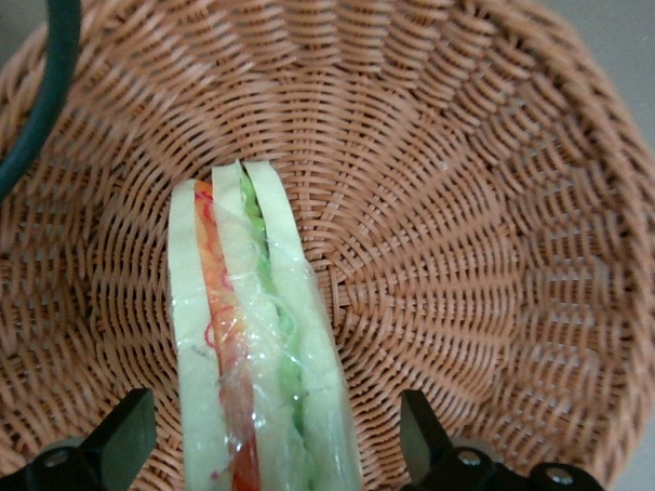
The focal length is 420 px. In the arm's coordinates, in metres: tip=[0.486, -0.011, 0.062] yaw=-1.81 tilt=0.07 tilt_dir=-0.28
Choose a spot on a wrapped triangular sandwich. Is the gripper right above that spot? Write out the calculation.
Wrapped triangular sandwich: at (256, 355)
Where the gripper would land: (280, 396)
Error right in the picture ~ -0.004 m
Error up in the picture ~ 0.027 m
Picture right, in the arm's axes = (cos(yaw), sin(yaw)) = (cos(-1.81), sin(-1.81)) = (-0.237, -0.972)
Picture up, in the arm's axes = (-sin(yaw), cos(yaw)) = (0.972, -0.237)
Move = error right * picture right + error up * picture up = -0.004 * (-0.237, -0.972) + 0.027 * (0.972, -0.237) = (0.027, -0.003) m
New position = tip + move = (0.486, -0.011) + (0.027, -0.003) = (0.513, -0.014) m
Length of the move = sqrt(0.027**2 + (-0.003)**2) = 0.027 m
Lined up (within 0.02 m)? 0.027 >= 0.02, so no
